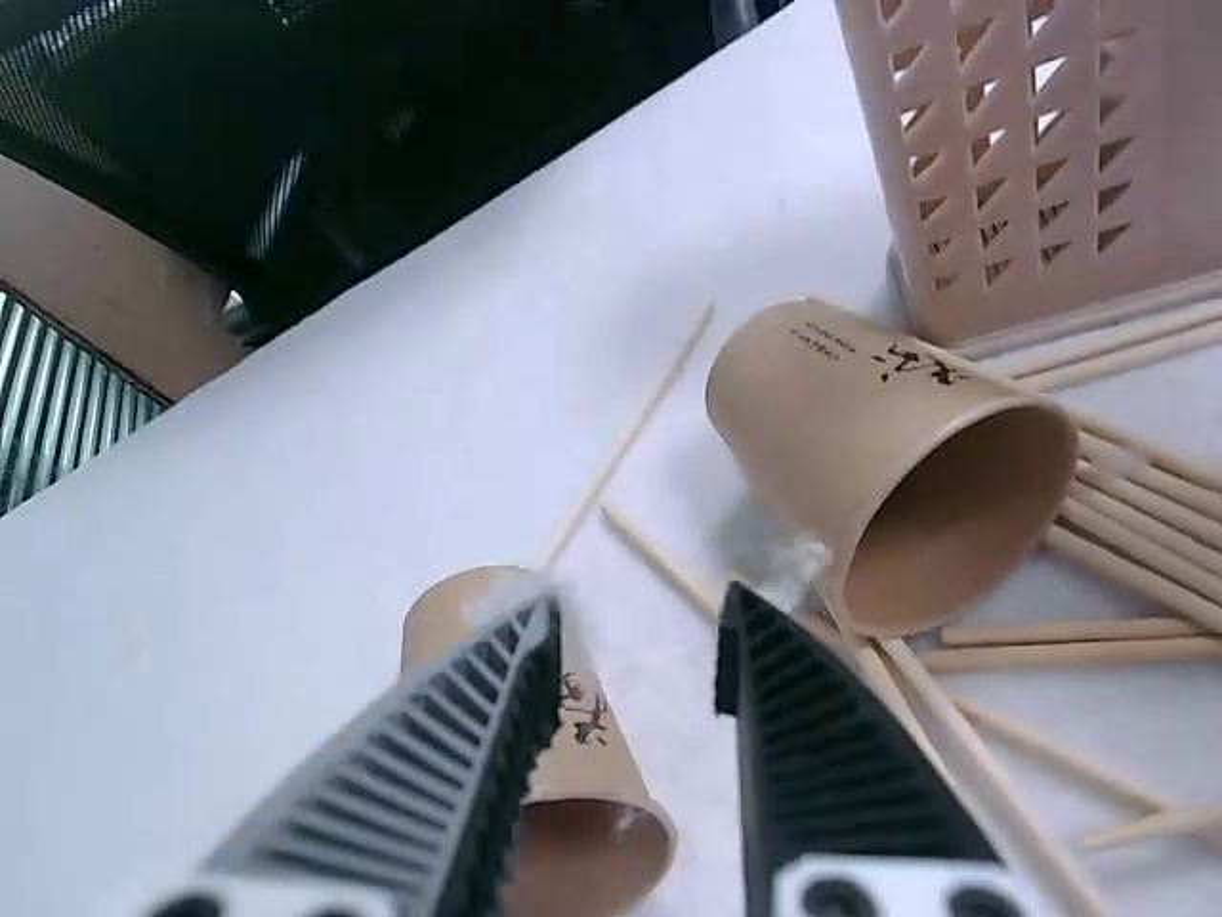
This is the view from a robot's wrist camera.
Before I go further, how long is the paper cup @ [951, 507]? I'd guess 9.7 cm.
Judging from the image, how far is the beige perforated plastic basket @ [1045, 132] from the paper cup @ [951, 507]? Estimated: 10.1 cm.
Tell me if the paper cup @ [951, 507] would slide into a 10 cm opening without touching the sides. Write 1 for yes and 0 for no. 1
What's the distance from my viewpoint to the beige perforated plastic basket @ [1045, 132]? Maybe 22.5 cm.
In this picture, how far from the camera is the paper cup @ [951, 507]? Its depth is about 23.8 cm.
